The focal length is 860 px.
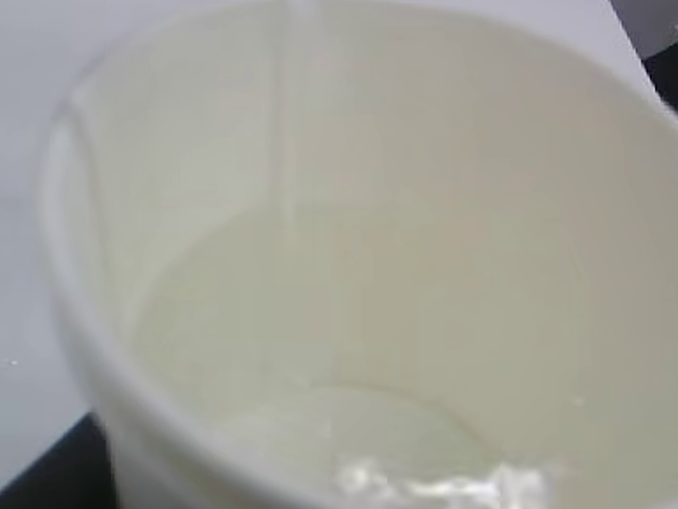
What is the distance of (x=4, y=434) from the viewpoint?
0.779 feet

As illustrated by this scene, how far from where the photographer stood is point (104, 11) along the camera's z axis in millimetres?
464

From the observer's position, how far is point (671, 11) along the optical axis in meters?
1.763

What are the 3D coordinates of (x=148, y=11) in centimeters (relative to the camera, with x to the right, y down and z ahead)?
(-10.4, -13.3, 47.0)

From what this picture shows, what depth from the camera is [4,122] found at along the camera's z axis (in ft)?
1.196

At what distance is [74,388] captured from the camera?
0.252m

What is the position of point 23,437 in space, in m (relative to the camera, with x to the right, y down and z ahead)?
(-0.085, 0.050, 0.237)

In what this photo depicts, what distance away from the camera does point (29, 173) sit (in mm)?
336

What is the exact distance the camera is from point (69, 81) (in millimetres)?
396

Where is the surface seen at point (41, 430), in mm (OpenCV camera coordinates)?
(-81, 48, 239)

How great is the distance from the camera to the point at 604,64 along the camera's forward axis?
0.474 m

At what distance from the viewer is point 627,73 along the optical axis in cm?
46.7
